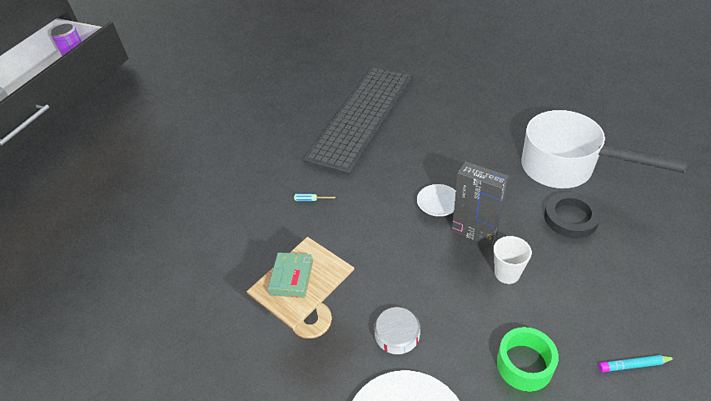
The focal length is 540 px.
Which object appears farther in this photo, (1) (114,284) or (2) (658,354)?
(1) (114,284)

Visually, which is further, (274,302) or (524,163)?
(524,163)

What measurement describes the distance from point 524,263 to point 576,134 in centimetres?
45.8

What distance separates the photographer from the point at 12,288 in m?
1.163

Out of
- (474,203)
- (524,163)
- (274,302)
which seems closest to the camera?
(274,302)

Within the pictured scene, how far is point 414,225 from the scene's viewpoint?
3.942 ft

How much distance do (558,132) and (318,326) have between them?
763 mm

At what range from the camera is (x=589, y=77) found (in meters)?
1.525

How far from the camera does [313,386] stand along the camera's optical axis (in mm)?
964

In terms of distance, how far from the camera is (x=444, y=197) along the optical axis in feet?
4.086

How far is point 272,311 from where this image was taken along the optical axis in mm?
912

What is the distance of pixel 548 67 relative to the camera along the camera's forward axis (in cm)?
156.9

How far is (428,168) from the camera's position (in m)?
1.321

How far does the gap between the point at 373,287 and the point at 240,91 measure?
0.804 metres

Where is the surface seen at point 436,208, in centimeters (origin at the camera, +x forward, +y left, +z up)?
(122.5, -18.5, -1.9)

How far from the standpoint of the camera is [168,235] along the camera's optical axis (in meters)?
1.233

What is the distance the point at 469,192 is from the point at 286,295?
0.414 metres

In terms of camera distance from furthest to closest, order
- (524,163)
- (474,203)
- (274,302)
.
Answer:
(524,163), (474,203), (274,302)

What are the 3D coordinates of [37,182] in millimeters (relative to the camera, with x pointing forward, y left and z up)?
(1388, 821, 45)

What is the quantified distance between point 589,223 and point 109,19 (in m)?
1.766

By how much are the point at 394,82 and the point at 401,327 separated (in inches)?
31.40

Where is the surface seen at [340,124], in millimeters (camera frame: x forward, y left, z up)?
(1434, 41, 202)
